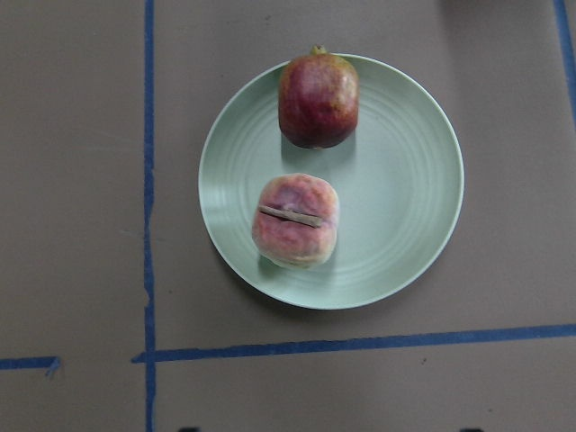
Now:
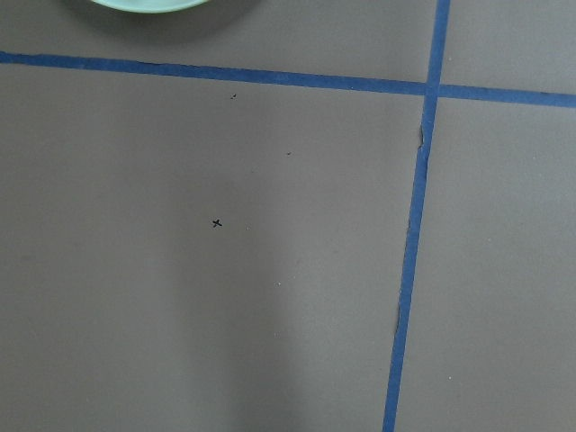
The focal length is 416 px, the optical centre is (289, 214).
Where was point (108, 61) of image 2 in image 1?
[299, 344]
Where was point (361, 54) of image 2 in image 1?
[538, 303]
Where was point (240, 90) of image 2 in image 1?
[430, 353]
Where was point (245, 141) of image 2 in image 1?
[444, 403]
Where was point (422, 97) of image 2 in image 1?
out of view
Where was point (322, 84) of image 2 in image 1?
[508, 336]
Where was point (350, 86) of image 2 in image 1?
[536, 334]
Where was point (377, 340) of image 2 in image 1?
out of view
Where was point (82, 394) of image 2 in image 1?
out of view
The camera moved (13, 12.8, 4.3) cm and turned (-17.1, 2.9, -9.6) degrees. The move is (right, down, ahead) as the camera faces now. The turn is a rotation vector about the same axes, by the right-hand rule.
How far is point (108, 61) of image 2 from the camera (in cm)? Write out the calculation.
Same point in image 1: (299, 344)
Lens distortion: small
Without the rotation = (299, 344) rotated by (17.1, -2.9, 9.6) degrees = (267, 215)
Disparity in x = 267 - 108 = 159 px
Pixels from centre = 267 - 289 = -22 px
Depth = (focal length * move right - pixels from centre * move ahead) / disparity = (416 * 13 - (-22) * 4.3) / 159 = (5408 - (-94.6)) / 159 = 5502.6 / 159 = 34.6 cm
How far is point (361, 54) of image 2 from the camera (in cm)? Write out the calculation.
Same point in image 1: (538, 303)
Lens distortion: small
Without the rotation = (538, 303) rotated by (17.1, -2.9, 9.6) degrees = (496, 213)
Disparity in y = 213 - 54 = 159 px
Pixels from centre = 213 - 214 = -1 px
Depth = (focal length * move down - pixels from centre * move ahead) / disparity = (416 * 12.8 - (-1) * 4.3) / 159 = (5324.8 - (-4.3)) / 159 = 5329.1 / 159 = 33.5 cm
